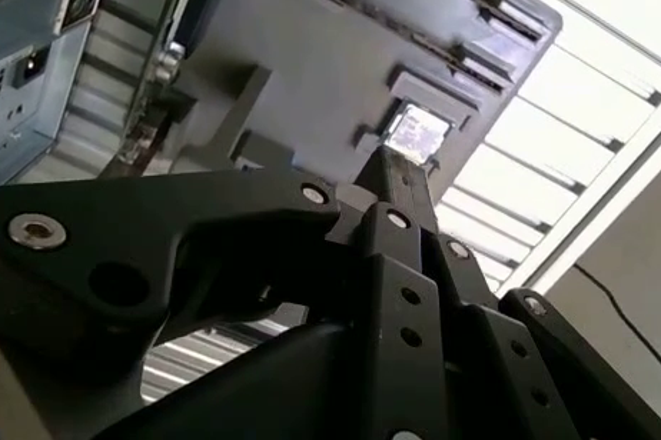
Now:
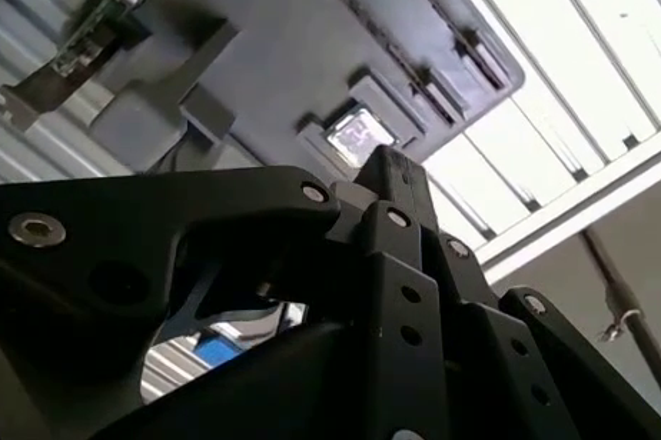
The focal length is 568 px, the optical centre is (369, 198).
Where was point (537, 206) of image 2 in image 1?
[619, 145]
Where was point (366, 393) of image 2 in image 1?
on the gripper
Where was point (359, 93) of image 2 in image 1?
[401, 90]
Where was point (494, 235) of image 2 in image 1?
[583, 187]
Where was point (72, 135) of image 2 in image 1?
hidden
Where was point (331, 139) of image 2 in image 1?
[388, 143]
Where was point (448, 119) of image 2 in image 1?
[495, 87]
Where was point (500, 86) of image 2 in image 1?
[537, 37]
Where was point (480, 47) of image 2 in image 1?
[503, 6]
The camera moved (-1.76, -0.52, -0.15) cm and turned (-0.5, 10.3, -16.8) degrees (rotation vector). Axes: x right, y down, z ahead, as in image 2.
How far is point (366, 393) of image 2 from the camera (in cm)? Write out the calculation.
Same point in image 1: it moves with the camera, so can't triangulate
Depth by eye ~ 6.8 cm
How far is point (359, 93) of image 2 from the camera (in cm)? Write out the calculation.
Same point in image 1: (401, 90)
Lens distortion: small
Corrected for the turn = (401, 90) rotated by (0.5, -10.3, 16.8) degrees = (331, 84)
Parallax in x = 331 - 359 = -28 px
Pixels from centre = 331 - 369 = -38 px
Depth = (focal length * move right - pixels from centre * move ahead) / parallax = (568 * (-1.76) - (-38) * (-0.15)) / (-28) = (-999.68 - 5.7) / (-28) = -1005.38 / (-28) = 35.9 cm
